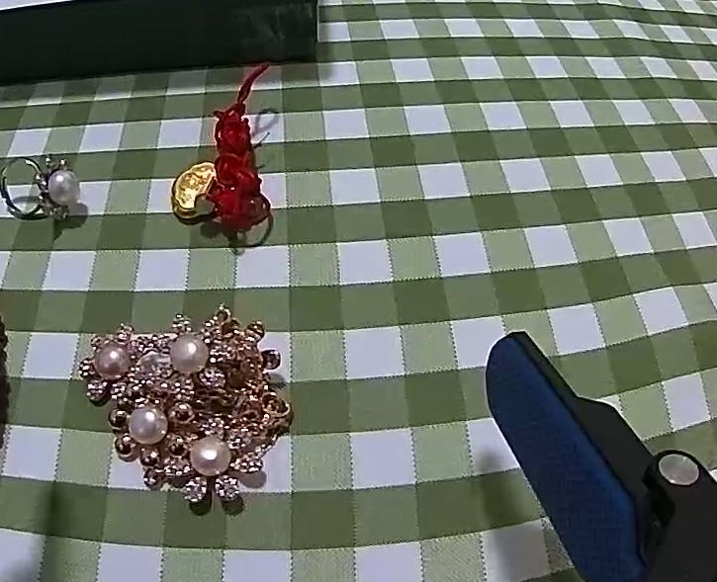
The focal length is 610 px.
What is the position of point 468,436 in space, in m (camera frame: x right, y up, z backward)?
(0.028, -0.037, -0.148)

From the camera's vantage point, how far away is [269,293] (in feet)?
0.549

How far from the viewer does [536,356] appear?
0.108 meters

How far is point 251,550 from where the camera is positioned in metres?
0.129

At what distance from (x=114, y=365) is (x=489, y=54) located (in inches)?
7.29

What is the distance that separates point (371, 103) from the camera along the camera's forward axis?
8.36 inches

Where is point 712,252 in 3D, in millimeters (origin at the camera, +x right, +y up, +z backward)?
(121, 7, -182)

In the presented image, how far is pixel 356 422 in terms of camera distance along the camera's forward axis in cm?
14.9

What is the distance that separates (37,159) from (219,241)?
7.9 centimetres

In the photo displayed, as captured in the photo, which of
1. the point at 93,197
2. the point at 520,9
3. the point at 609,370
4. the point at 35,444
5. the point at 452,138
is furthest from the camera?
the point at 520,9

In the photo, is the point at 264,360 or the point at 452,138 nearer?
the point at 264,360

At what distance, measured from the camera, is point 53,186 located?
16.8 centimetres

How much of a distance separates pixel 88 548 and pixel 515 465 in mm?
102

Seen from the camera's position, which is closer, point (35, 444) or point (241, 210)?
point (35, 444)

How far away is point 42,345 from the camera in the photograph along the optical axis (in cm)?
15.2

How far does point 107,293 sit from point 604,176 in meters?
0.166

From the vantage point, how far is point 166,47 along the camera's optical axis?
209 mm

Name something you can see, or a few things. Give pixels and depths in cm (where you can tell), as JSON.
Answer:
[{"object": "pearl ring", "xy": [43, 191]}, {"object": "red knot charm", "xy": [235, 177], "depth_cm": 17.6}]
